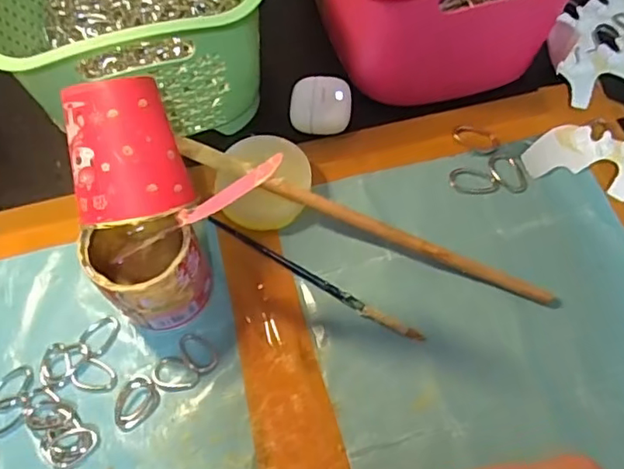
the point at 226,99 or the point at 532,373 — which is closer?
the point at 532,373

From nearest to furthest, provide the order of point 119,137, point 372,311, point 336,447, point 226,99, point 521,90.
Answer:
point 119,137 → point 336,447 → point 372,311 → point 226,99 → point 521,90

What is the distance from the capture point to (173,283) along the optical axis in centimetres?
32.6

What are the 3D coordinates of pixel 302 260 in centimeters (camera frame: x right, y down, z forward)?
(-0.7, 1.8, 39.9)

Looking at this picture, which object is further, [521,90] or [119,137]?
[521,90]

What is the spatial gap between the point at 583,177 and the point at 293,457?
0.932ft

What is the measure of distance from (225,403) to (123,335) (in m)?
0.086

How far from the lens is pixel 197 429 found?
1.132 feet

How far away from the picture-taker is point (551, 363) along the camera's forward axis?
35.0 cm

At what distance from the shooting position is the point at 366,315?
374 millimetres

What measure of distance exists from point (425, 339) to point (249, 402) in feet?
0.384

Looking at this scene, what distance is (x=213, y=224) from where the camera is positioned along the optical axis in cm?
41.1

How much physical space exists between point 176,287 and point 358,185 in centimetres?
16.0

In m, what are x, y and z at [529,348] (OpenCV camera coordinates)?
(0.134, 0.070, 0.355)

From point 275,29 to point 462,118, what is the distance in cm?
21.9

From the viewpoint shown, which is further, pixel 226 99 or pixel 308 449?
pixel 226 99

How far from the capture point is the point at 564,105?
45.3 centimetres

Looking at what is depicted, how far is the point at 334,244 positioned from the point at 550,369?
0.522 feet

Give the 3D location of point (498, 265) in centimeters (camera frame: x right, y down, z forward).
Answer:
(12.6, 2.1, 38.9)

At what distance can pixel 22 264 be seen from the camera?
40.6 cm

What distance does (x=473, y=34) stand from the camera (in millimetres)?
387

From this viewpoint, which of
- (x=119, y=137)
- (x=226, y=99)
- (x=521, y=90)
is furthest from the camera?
(x=521, y=90)

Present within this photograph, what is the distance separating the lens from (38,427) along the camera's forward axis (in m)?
0.351
